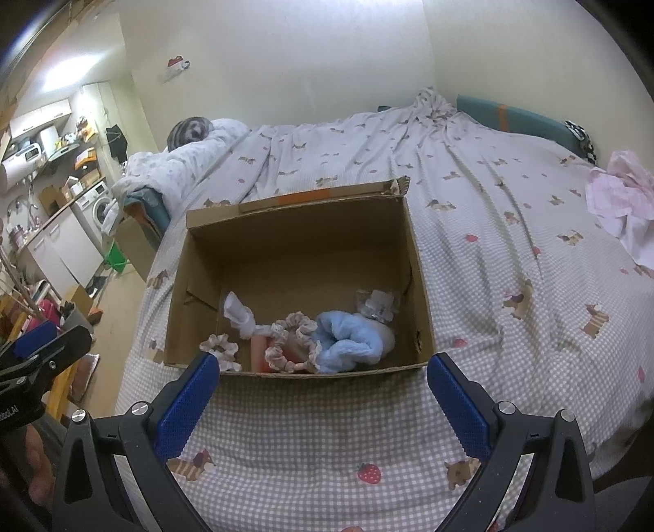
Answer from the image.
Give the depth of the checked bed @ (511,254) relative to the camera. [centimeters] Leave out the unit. 32.4
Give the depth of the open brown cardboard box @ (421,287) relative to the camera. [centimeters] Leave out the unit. 22.0
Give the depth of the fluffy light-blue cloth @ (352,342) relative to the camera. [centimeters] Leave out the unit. 25.6
